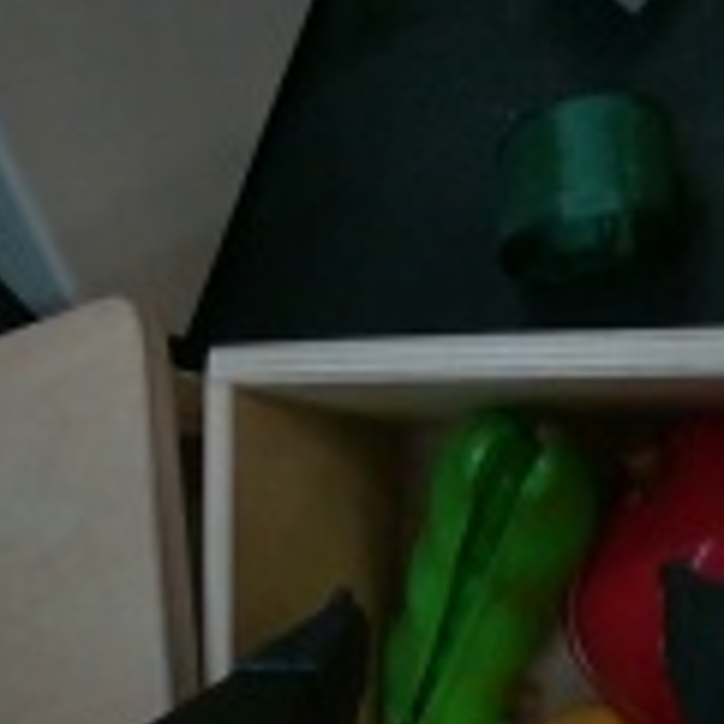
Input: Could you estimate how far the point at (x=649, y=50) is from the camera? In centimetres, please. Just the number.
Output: 24.0
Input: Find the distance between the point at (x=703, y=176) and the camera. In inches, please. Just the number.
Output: 9.1
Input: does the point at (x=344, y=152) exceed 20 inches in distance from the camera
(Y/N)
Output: N
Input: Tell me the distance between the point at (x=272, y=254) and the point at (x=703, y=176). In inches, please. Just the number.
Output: 4.9
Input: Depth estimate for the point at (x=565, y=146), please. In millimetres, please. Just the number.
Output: 214
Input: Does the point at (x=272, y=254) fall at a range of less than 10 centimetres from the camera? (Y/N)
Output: N
